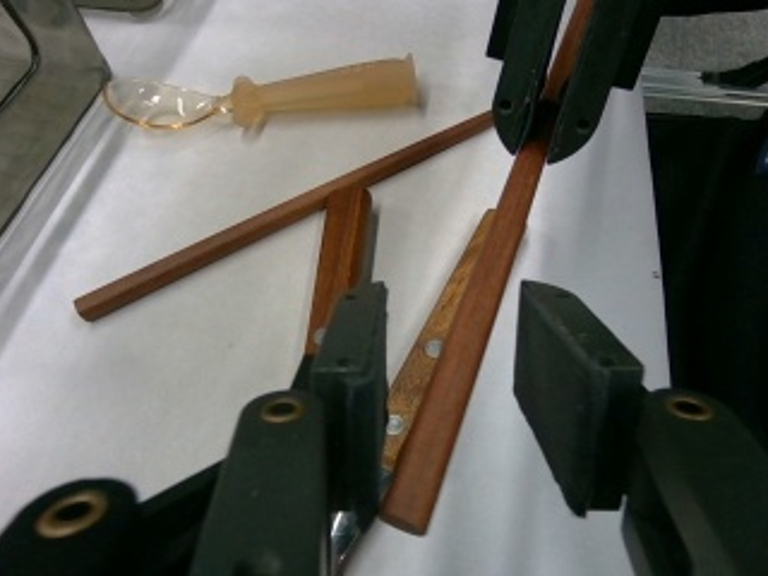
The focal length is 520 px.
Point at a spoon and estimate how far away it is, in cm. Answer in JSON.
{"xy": [370, 85], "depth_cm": 21.7}
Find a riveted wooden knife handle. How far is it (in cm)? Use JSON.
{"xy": [411, 380], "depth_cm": 15.4}
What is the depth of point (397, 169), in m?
0.209
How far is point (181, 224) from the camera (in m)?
0.198
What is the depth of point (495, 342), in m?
0.173
